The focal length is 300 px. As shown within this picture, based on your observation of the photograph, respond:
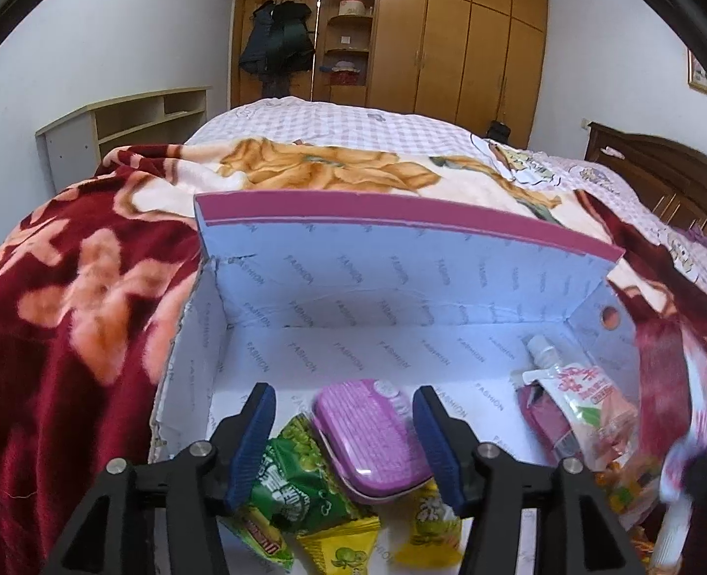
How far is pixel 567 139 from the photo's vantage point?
177.9cm

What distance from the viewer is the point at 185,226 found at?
0.873ft

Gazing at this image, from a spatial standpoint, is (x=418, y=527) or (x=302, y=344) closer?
(x=418, y=527)

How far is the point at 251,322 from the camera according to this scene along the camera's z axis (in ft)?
0.570

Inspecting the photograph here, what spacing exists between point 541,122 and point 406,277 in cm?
301.4

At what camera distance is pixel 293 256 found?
145 mm

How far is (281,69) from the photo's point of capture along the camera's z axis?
2.330 metres

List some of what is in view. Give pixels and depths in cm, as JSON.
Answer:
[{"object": "purple tin", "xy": [369, 449], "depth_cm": 9.5}, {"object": "open cardboard box", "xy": [404, 277], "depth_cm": 16.6}, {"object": "spouted jelly pouch", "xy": [586, 405], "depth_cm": 11.6}]

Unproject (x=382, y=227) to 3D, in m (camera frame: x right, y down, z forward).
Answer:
(0.014, -0.028, 0.140)

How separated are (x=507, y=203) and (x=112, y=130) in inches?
60.64

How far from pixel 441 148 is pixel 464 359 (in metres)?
0.635

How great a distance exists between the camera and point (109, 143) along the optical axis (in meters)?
0.859

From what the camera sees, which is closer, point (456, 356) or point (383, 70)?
point (456, 356)

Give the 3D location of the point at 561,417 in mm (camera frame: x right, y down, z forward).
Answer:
(110, 65, 119)

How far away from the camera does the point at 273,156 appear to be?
0.523m

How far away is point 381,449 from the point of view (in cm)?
9.6

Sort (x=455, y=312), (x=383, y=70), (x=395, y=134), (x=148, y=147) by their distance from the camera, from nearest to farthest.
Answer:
(x=455, y=312), (x=148, y=147), (x=395, y=134), (x=383, y=70)

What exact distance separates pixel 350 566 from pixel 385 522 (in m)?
0.030
